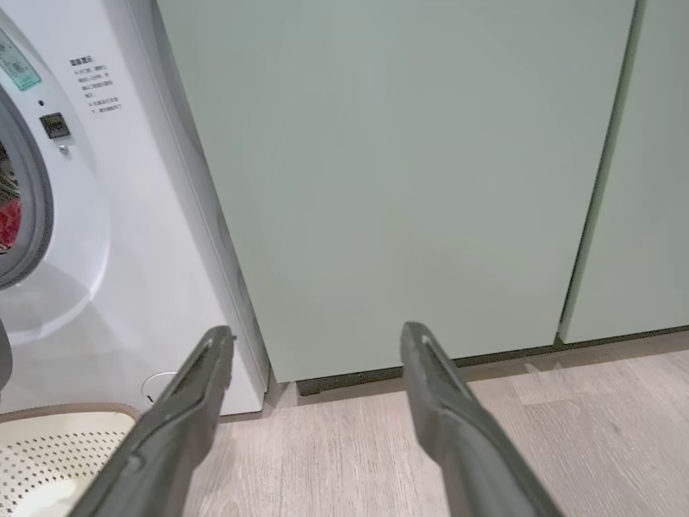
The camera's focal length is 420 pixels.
How far off is the basket at 18,473 from whoever took this picture?
A: 21 in
B: 35 in
Answer: A
I'd like to know how much farther the spot at 600,347 is than the spot at 188,197 from where the camera is.
A: 11 in
B: 8 in
C: 23 in
D: 16 in
Answer: A
Is the spot at 660,115 more in the foreground than the spot at 476,432?
A: No
B: Yes
Answer: A
When you look at this picture and think about how far things are from the camera, which would you say is nearer, the spot at 57,44 or the spot at 381,514?
A: the spot at 57,44
B: the spot at 381,514
Answer: A
How far does the camera sit from the spot at 405,314?
A: 22 in
B: 38 in
Answer: A
